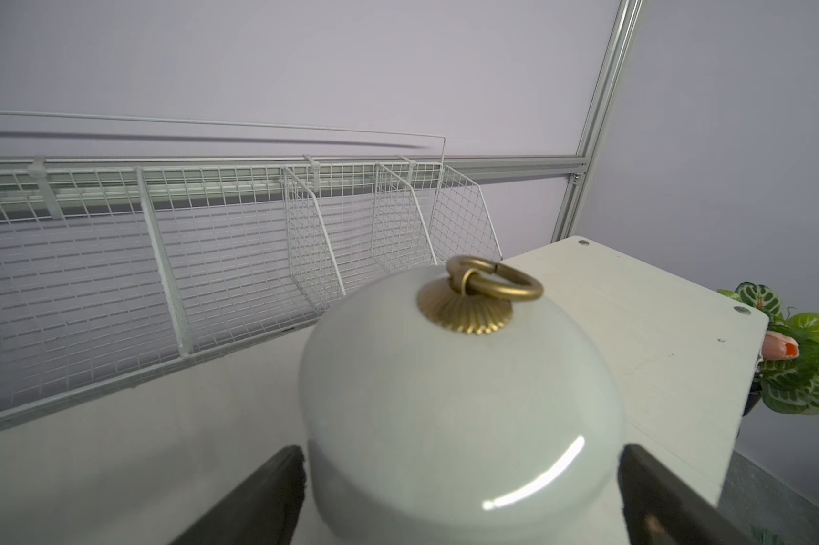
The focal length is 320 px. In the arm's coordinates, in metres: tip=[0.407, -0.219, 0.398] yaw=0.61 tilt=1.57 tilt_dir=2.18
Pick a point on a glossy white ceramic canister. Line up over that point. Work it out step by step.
Glossy white ceramic canister: pixel (453, 391)
Spot straight below the gripper: (454, 463)
Offset right in the picture ≈ -0.006 m
Offset up in the picture ≈ -0.019 m, after correcting for the viewing angle (in raw pixels, the point is above the landing spot)
Picture right, in the arm's axes = (cos(yaw), sin(yaw)) = (cos(0.61), sin(0.61)) = (0.820, 0.573)
Picture up, in the arm's axes = (-sin(yaw), cos(yaw)) = (-0.573, 0.820)
Move = offset right · picture right + offset up · picture up = -0.006 · (0.820, 0.573) + (-0.019) · (-0.573, 0.820) = (0.006, -0.019) m
Target = tip + move = (0.407, -0.219) + (0.006, -0.019) = (0.413, -0.238) m
Length of the move = √(0.006² + (-0.019)²) = 0.01992 m
Lined up to begin with (within 0.02 m)? 0.01992 < 0.02, so yes
